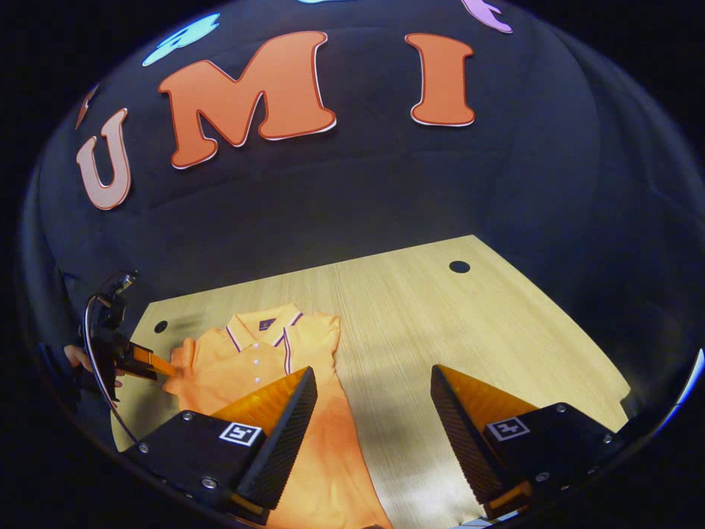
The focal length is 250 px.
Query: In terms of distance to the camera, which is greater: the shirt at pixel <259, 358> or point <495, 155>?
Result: Point <495, 155>.
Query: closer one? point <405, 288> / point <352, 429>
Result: Point <352, 429>.
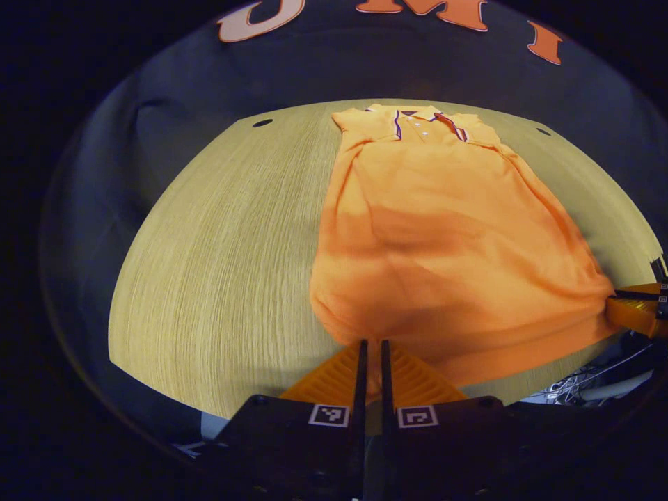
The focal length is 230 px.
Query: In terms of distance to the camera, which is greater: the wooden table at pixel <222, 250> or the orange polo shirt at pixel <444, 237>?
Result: The wooden table.
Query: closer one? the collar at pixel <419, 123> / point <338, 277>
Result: Point <338, 277>.
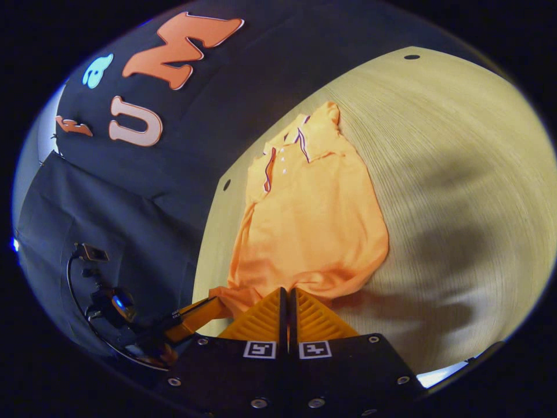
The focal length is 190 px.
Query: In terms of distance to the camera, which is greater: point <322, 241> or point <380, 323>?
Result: Point <322, 241>.
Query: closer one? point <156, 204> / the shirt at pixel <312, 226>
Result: The shirt at pixel <312, 226>.
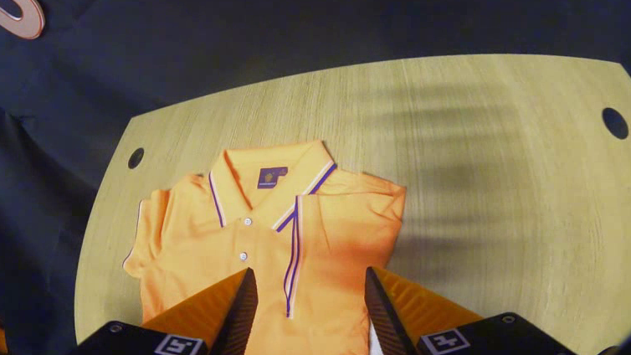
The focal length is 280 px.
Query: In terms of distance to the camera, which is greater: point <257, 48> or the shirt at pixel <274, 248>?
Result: Point <257, 48>.
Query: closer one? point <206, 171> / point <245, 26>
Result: Point <245, 26>.
